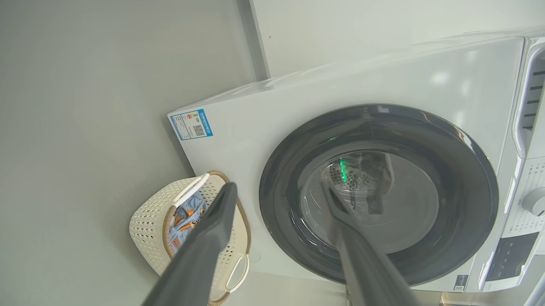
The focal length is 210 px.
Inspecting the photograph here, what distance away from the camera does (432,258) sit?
1.468 ft

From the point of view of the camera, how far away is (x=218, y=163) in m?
0.535

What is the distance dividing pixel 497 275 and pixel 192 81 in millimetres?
931

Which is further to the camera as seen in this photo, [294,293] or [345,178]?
[294,293]

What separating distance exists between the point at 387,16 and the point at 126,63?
81.1cm

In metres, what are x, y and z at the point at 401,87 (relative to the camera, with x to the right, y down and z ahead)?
(0.212, -0.099, 0.345)

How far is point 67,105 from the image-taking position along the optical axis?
35.4 centimetres

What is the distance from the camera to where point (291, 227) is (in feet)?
1.709

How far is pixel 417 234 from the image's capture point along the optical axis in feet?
1.533

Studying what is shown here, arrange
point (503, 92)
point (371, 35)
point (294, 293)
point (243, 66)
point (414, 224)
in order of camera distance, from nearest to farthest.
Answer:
point (503, 92), point (414, 224), point (371, 35), point (243, 66), point (294, 293)

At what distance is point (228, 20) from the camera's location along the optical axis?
87.9 centimetres

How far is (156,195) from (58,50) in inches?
12.53

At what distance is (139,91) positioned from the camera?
0.485 meters

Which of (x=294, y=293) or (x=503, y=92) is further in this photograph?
(x=294, y=293)

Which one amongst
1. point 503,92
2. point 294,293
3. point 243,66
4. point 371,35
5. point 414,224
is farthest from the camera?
point 294,293

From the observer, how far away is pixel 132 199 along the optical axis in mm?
443

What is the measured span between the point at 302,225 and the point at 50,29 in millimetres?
627

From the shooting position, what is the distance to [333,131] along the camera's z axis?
1.278 ft

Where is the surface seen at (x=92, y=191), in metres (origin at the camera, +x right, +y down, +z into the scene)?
(-0.326, 0.080, 0.376)

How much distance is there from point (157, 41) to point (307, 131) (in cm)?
46.2

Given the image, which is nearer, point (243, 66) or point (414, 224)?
point (414, 224)

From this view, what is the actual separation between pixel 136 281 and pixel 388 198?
0.579m

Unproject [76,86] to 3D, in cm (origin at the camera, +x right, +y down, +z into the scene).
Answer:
(-35.2, -11.1, 37.0)
